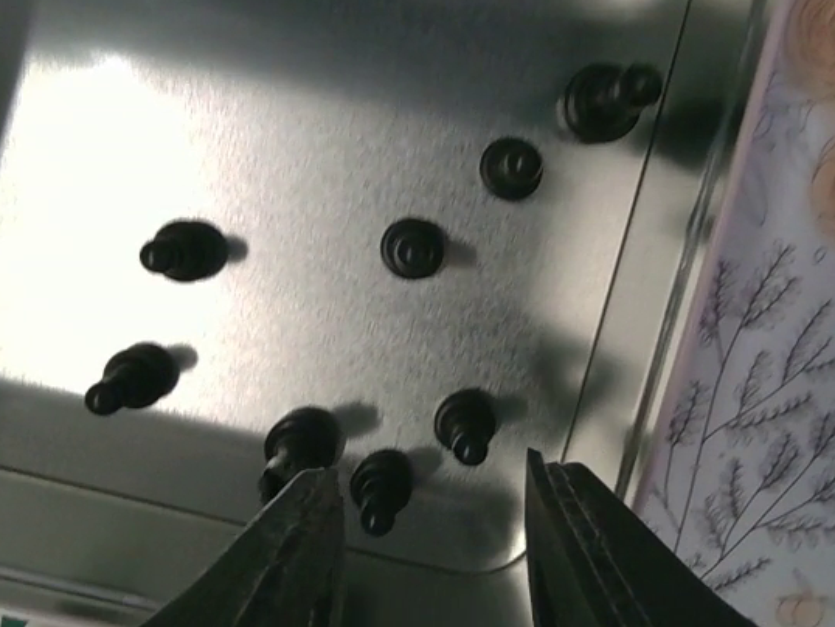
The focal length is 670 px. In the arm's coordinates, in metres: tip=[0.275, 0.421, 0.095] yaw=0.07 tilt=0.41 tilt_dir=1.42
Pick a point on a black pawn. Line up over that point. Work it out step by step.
Black pawn: at (463, 422)
Spot straight below the gripper: (425, 384)
Gap right in the image ≈ 0.008 m
Gap up in the image ≈ -0.010 m
Image right, in the arm's axes = (cos(yaw), sin(yaw)) = (cos(0.07), sin(0.07)) = (0.998, 0.070)
Image up, in the arm's axes = (-sin(yaw), cos(yaw)) = (-0.070, 0.998)
Move = gap right × image right + gap up × image up = 0.008 × (0.998, 0.070) + (-0.010) × (-0.070, 0.998) = (0.009, -0.009) m
Target = tip + move = (0.275, 0.421) + (0.009, -0.009) = (0.284, 0.412) m
Length of the move = √(0.009² + (-0.009)²) = 0.013 m
Lined up already (within 0.02 m)? 0.013 < 0.02, so yes
